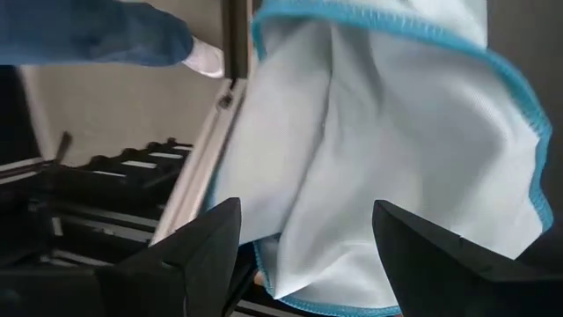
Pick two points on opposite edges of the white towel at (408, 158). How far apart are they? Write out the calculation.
Actual size ≈ 14.0 cm
Edges: (223, 158), (544, 158)
Apparent size = 544 − 223 = 321 px
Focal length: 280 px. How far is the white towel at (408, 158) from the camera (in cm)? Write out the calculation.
Depth = focal length × actual size ÷ apparent size = 280 × 14.0 ÷ 321 = 12.2 cm
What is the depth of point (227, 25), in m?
0.186
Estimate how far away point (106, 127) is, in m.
1.326
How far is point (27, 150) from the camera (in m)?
1.354
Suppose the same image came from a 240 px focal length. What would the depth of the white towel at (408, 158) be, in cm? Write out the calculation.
Depth = focal length × actual size ÷ apparent size = 240 × 14.0 ÷ 321 = 10.5 cm
